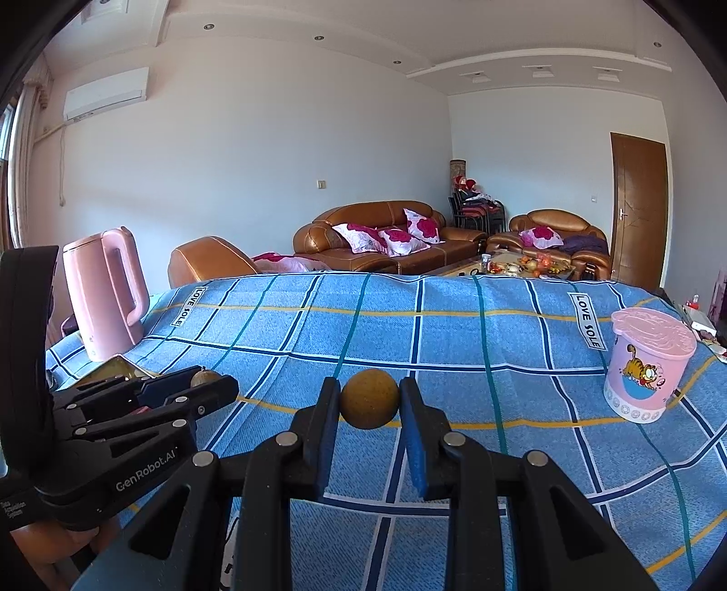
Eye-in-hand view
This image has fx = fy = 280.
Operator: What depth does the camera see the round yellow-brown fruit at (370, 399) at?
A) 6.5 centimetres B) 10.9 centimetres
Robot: B
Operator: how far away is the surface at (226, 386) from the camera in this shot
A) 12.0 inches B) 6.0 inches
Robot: B
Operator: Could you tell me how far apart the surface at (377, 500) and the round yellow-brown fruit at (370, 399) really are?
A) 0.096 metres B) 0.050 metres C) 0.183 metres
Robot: A
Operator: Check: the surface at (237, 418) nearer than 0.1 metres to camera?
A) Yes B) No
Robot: B
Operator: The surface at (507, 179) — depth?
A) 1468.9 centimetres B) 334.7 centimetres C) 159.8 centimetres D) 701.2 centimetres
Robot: B
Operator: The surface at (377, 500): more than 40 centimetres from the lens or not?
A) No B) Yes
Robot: A
